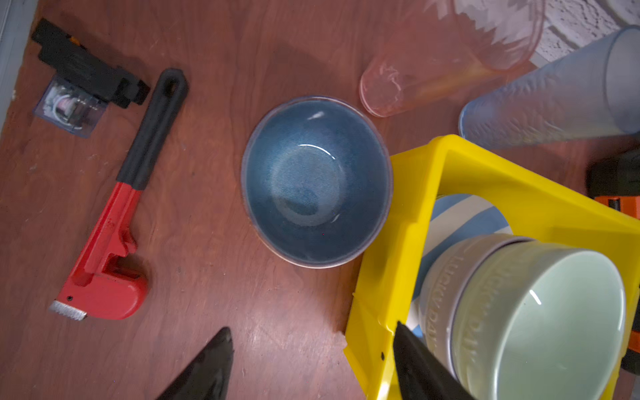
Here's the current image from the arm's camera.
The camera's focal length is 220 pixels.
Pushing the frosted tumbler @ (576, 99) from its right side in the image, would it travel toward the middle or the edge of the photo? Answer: The middle.
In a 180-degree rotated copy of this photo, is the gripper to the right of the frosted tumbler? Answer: Yes.
